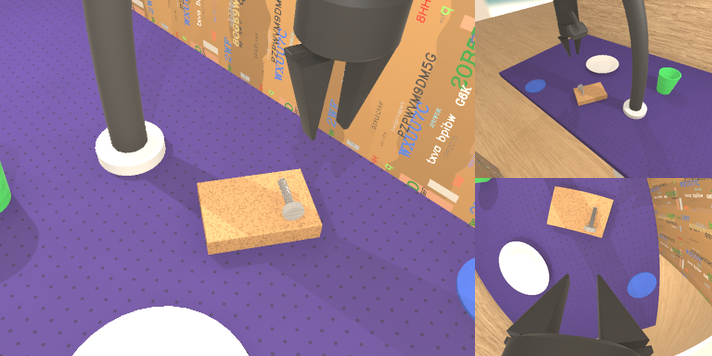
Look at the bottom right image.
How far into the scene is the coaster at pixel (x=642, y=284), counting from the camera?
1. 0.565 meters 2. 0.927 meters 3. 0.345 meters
3
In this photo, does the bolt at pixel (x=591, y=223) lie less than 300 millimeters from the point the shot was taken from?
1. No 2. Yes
2
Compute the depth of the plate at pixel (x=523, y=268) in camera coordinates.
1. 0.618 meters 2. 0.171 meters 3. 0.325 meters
3
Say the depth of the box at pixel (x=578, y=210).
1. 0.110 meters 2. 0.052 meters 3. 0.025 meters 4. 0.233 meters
4
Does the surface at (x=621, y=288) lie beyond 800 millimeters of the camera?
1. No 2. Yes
1
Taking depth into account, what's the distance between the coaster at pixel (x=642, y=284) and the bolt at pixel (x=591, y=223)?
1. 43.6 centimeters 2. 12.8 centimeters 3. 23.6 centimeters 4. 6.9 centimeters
3
